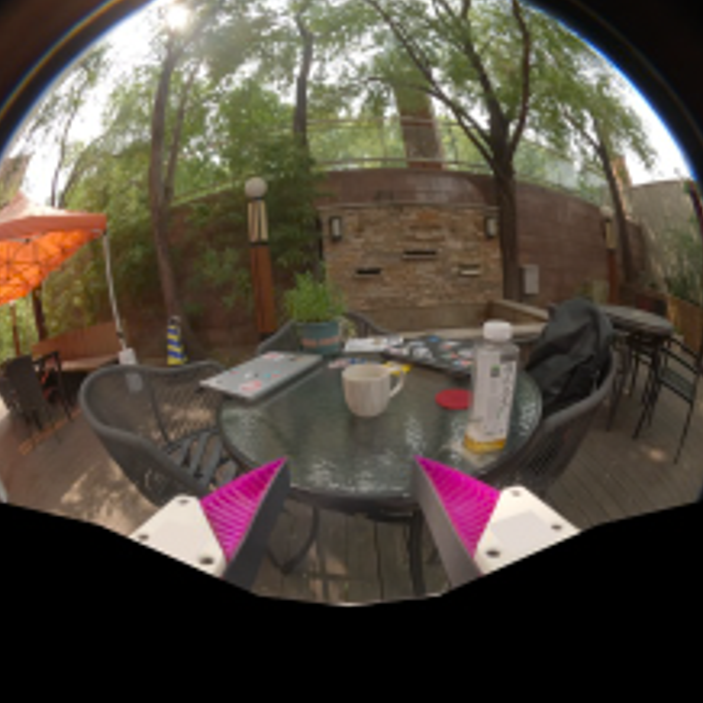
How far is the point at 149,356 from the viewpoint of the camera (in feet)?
10.323

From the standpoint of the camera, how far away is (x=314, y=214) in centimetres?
302.8

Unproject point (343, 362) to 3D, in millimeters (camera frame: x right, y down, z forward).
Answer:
(-24, 34, 845)

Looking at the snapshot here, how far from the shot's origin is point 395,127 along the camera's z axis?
3032 millimetres

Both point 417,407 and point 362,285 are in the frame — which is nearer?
point 417,407

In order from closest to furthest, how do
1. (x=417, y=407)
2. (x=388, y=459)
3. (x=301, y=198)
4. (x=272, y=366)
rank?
1. (x=388, y=459)
2. (x=417, y=407)
3. (x=272, y=366)
4. (x=301, y=198)

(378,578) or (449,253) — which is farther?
(449,253)

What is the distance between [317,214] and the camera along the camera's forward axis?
3.234m

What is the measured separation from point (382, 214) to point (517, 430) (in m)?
3.407

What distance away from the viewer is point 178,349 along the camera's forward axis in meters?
2.656

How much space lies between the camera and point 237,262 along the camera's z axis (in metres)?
2.943

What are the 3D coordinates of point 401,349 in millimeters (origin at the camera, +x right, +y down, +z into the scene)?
(153, -5, 857)

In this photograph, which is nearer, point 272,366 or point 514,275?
point 272,366

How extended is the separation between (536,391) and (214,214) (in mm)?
3511

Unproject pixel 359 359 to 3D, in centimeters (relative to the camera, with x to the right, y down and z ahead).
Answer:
(2.4, 2.4, 85.7)

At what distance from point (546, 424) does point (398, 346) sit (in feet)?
1.712

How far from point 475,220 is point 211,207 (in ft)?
11.162

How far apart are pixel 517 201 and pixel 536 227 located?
19.58 inches

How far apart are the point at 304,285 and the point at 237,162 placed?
116.70 inches

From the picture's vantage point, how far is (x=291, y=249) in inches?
116.31

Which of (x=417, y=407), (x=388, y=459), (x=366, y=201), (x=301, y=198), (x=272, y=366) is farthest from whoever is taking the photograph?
(x=366, y=201)

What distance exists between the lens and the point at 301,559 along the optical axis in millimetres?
909

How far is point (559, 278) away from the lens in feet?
11.341
